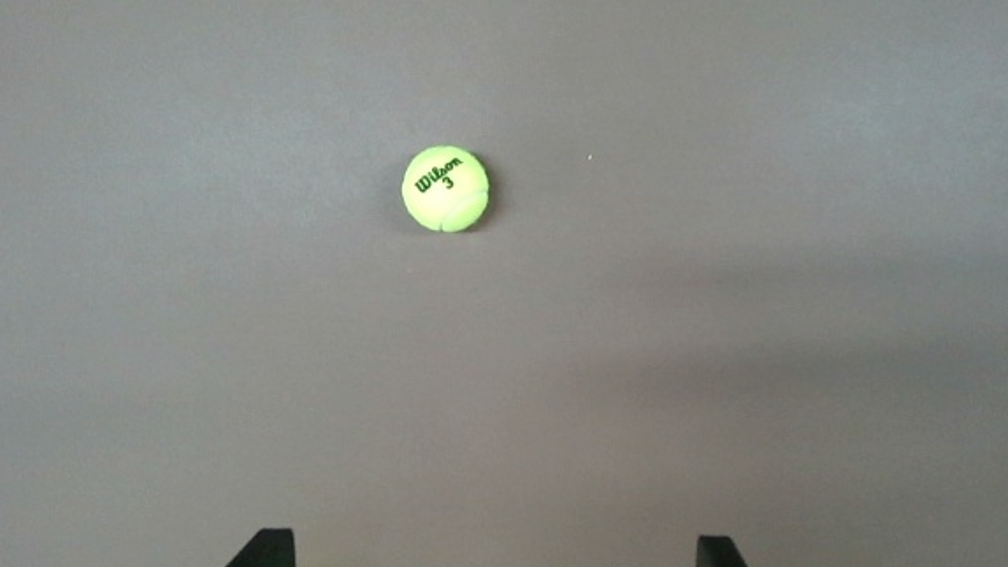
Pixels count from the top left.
the tennis ball near 446,185 width (real): 7 centimetres
distance from camera to the tennis ball near 446,185: 52 centimetres
